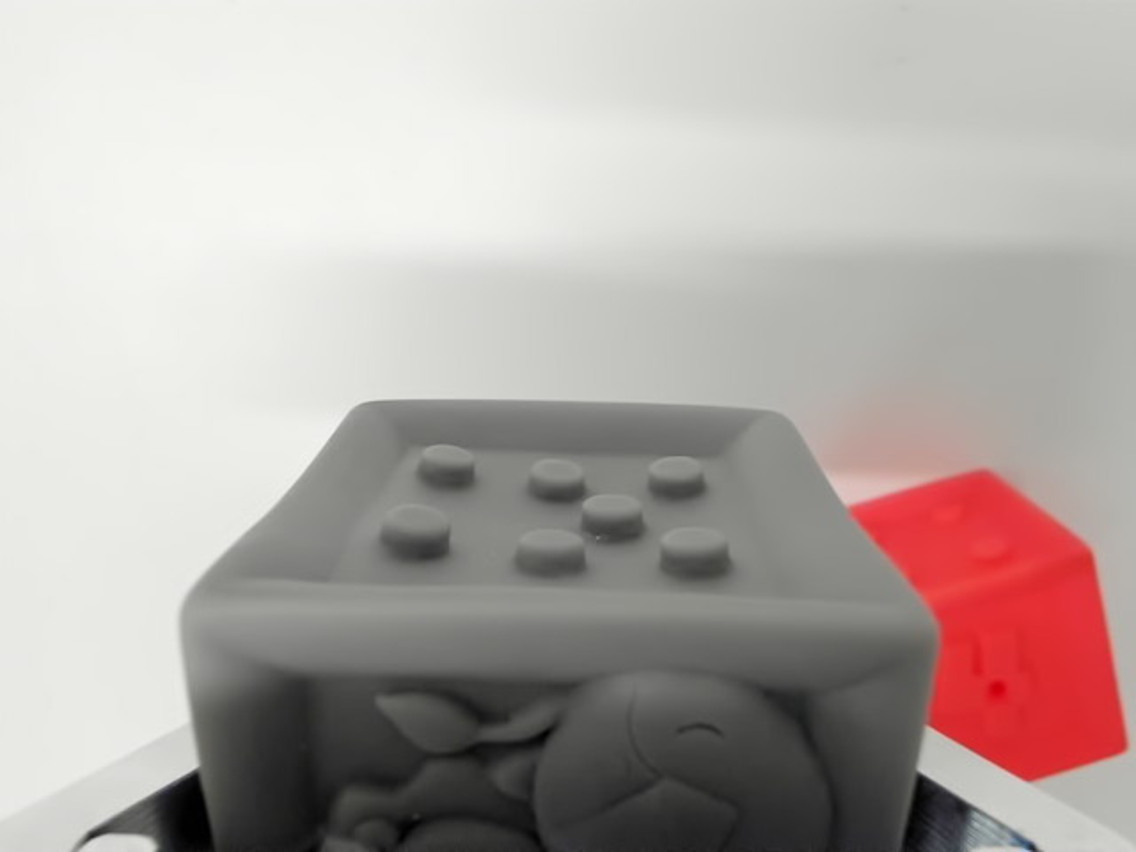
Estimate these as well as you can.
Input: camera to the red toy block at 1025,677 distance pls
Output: 7.7 in
